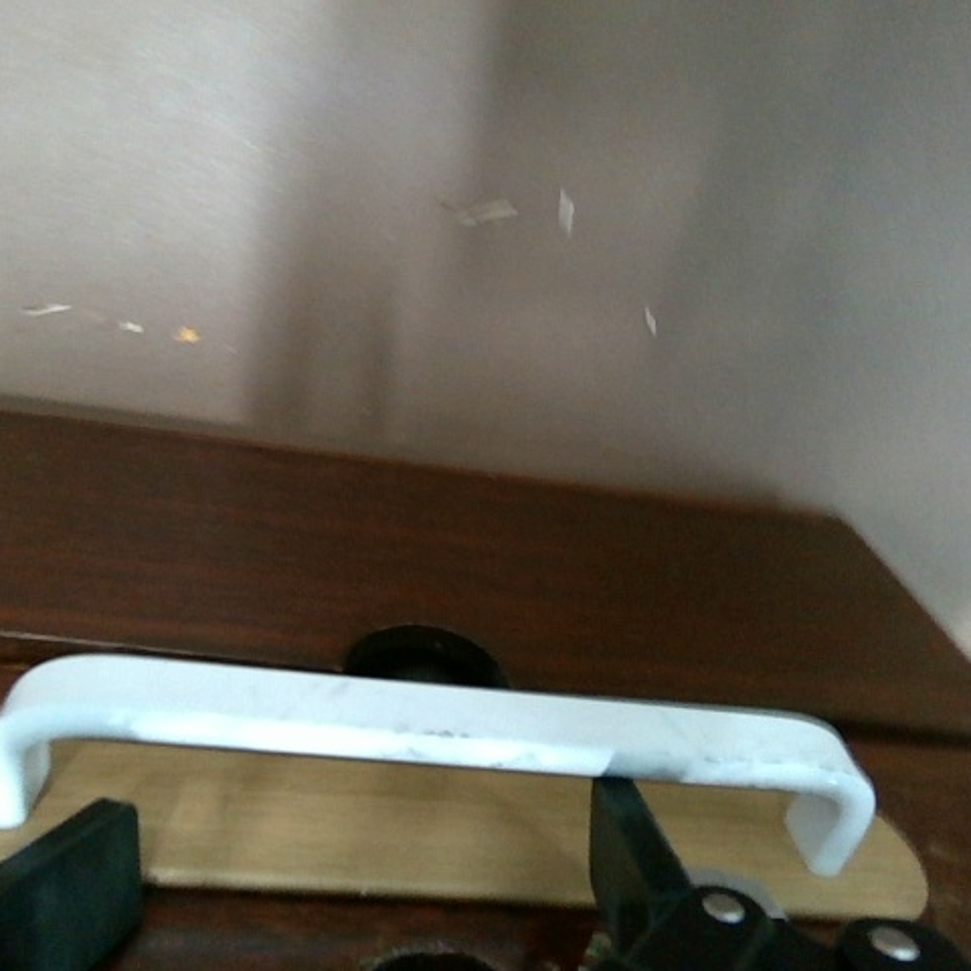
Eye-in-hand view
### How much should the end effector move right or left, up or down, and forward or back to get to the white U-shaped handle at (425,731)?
Should be 13 mm to the right, 25 mm up and 29 mm back.

